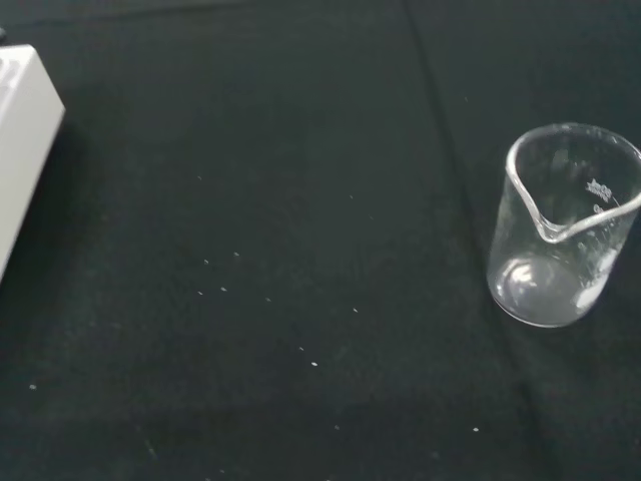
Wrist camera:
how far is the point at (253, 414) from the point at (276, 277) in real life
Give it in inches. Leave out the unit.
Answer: 2.9
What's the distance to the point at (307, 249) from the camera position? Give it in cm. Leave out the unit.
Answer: 31.9
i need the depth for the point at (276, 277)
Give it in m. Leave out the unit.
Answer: 0.308
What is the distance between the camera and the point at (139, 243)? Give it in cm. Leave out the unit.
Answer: 32.9
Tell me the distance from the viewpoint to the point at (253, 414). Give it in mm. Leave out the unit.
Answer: 261
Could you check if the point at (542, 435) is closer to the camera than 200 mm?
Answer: no
